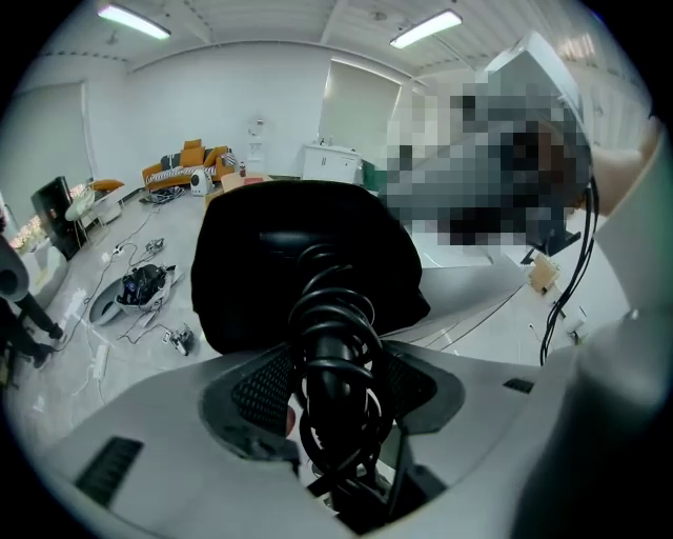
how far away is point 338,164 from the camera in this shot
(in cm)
276.1
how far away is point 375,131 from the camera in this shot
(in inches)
111.5
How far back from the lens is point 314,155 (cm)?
255.7
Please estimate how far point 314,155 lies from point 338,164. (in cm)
48.1
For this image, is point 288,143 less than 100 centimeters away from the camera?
no
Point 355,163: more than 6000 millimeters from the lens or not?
no
